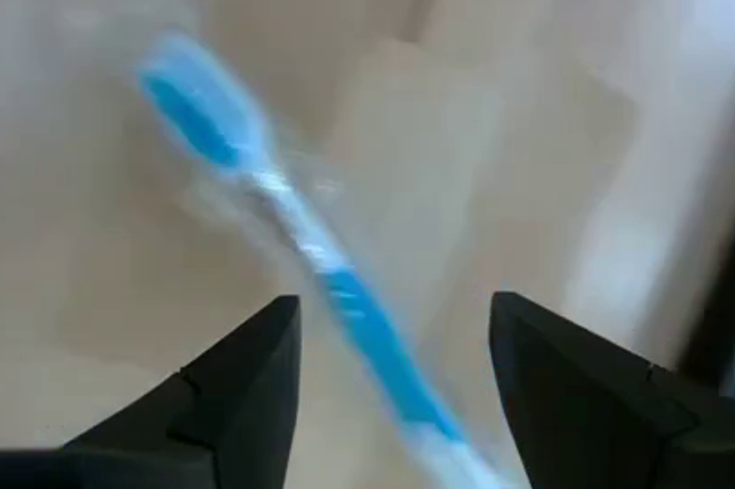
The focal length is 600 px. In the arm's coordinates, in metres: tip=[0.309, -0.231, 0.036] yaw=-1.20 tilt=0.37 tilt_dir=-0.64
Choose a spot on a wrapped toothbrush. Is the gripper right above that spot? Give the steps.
Wrapped toothbrush: pixel (301, 248)
Spot straight below the gripper: (336, 266)
Offset right in the image: about -0.010 m
Offset up in the image: about 0.006 m
Image right, in the arm's axes = (cos(yaw), sin(yaw)) = (cos(-1.20), sin(-1.20)) = (0.362, -0.932)
Image up, in the arm's axes = (-sin(yaw), cos(yaw)) = (0.932, 0.362)
Move = offset right * image right + offset up * image up = -0.010 * (0.362, -0.932) + 0.006 * (0.932, 0.362) = (0.002, 0.011) m
Goal = tip + move = (0.309, -0.231) + (0.002, 0.011) = (0.311, -0.220) m
Distance to move = sqrt(0.002^2 + 0.011^2) = 0.011 m
Lined up (within 0.02 m)? 0.011 < 0.02, so yes
